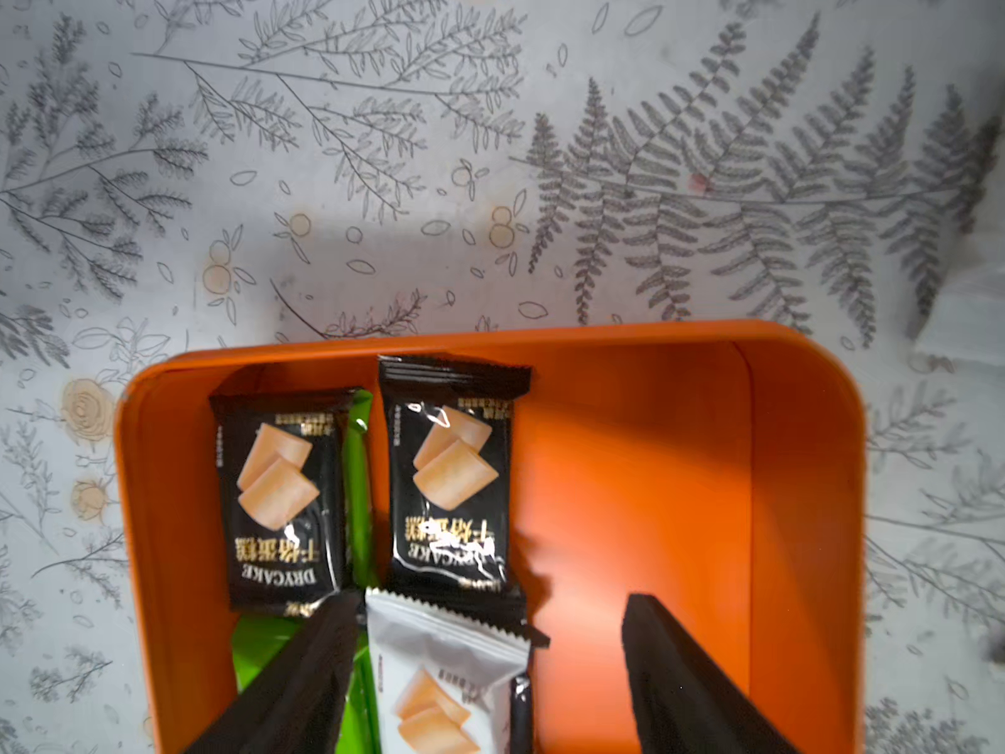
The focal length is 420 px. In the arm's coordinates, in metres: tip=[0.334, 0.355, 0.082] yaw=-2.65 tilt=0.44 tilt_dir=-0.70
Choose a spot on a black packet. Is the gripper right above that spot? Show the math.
Black packet: at (449, 476)
Spot straight below the gripper: (520, 515)
Gap right in the picture ≈ -0.023 m
Gap up in the picture ≈ 0.017 m
Picture right, in the arm's axes = (cos(yaw), sin(yaw)) = (cos(-2.65), sin(-2.65)) = (-0.882, -0.472)
Picture up, in the arm's axes = (-sin(yaw), cos(yaw)) = (0.472, -0.882)
Move = gap right × picture right + gap up × picture up = -0.023 × (-0.882, -0.472) + 0.017 × (0.472, -0.882) = (0.028, -0.004) m
Goal = tip + move = (0.334, 0.355) + (0.028, -0.004) = (0.362, 0.351) m
Distance to move = √(0.028² + (-0.004)²) = 0.028 m
Lined up (within 0.02 m)? 0.028 ≥ 0.02, so no
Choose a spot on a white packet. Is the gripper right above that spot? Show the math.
White packet: at (447, 678)
Spot straight below the gripper: (520, 515)
Gap right in the picture ≈ -0.019 m
Gap up in the picture ≈ -0.037 m
Picture right, in the arm's axes = (cos(yaw), sin(yaw)) = (cos(-2.65), sin(-2.65)) = (-0.882, -0.472)
Picture up, in the arm's axes = (-sin(yaw), cos(yaw)) = (0.472, -0.882)
Move = gap right × picture right + gap up × picture up = -0.019 × (-0.882, -0.472) + (-0.037) × (0.472, -0.882) = (-0.001, 0.042) m
Goal = tip + move = (0.334, 0.355) + (-0.001, 0.042) = (0.333, 0.397) m
Distance to move = √((-0.001)² + 0.042²) = 0.042 m
Lined up (within 0.02 m)? 0.042 ≥ 0.02, so no
